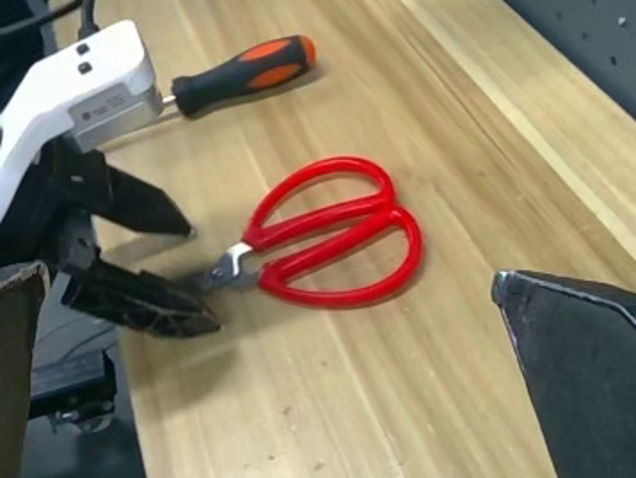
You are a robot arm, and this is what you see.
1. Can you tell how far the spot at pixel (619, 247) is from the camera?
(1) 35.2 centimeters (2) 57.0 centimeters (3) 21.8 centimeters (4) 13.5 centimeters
1
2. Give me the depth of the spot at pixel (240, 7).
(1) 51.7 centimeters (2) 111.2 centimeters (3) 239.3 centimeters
1
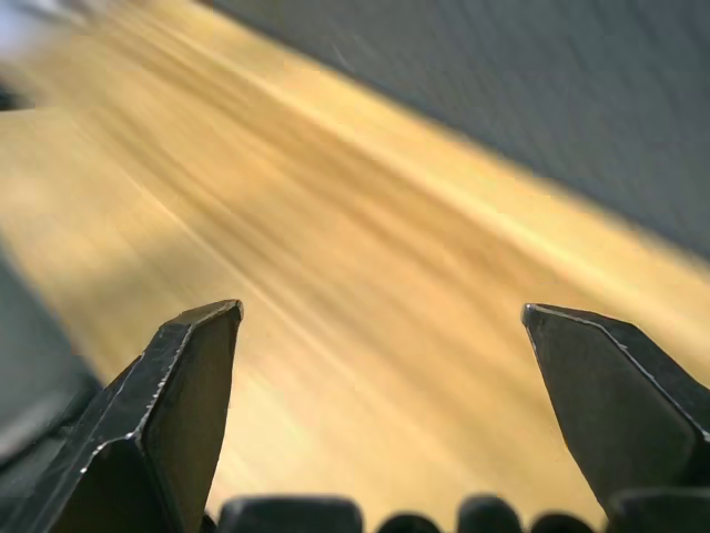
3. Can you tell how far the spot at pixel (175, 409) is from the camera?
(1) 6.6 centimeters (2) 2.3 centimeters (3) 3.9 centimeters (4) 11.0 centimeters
1
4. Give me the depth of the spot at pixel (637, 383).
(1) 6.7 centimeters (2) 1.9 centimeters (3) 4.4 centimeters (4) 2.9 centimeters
1
